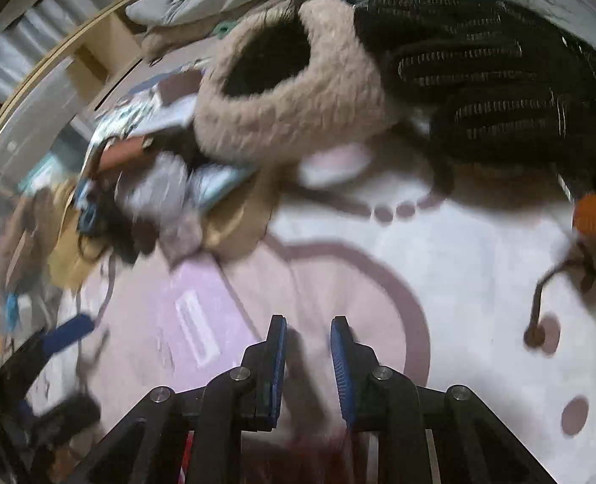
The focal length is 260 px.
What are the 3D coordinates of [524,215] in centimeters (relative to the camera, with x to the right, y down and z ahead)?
(12.5, -1.7, 10.4)

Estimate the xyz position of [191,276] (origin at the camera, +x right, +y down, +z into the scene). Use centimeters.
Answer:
(-6.9, 2.2, 16.0)

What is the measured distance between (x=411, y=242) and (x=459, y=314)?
4.3 centimetres

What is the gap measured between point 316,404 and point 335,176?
0.13 meters

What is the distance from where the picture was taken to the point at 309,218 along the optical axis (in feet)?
0.49

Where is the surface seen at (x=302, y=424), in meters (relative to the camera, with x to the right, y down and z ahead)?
(0.001, 0.084, 0.100)

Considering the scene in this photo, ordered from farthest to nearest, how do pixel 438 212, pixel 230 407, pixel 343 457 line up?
1. pixel 438 212
2. pixel 343 457
3. pixel 230 407

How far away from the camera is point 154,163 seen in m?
0.14

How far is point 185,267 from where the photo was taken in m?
0.17

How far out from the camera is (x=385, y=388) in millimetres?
63

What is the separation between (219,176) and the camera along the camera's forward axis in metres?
0.14

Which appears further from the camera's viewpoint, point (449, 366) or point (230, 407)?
point (449, 366)

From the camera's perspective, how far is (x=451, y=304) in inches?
4.00

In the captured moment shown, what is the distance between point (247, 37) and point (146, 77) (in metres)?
0.61

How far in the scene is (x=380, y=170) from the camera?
14.8 cm

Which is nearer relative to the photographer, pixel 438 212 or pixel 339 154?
pixel 438 212

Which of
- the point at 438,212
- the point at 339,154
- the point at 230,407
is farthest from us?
the point at 339,154

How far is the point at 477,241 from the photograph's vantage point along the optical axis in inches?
4.30

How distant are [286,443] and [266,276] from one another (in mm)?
89

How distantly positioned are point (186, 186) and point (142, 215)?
40mm

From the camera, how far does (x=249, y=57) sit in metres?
0.12

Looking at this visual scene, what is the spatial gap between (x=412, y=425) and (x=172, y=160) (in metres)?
0.17

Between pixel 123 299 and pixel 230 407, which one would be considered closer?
pixel 230 407
